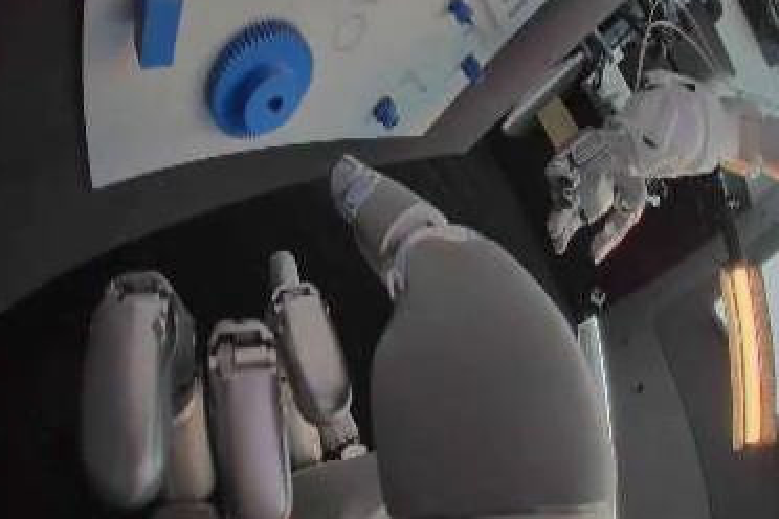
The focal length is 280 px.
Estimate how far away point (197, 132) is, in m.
0.138
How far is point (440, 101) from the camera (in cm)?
33.2
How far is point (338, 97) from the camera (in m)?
0.205
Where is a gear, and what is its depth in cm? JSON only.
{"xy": [260, 78], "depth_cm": 11.8}
